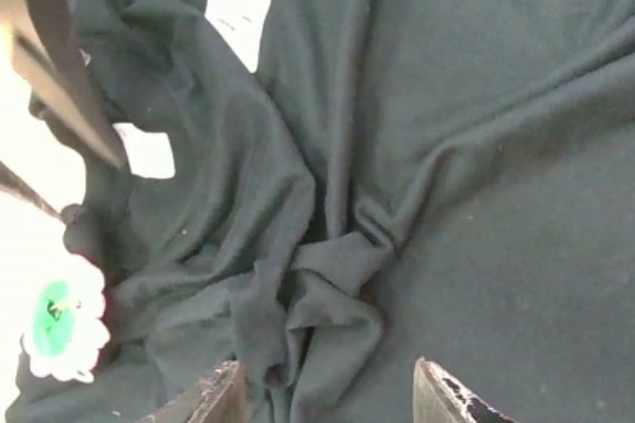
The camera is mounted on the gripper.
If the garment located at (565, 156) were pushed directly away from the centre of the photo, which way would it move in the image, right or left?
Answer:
right
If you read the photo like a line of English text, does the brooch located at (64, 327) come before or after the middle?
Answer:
before
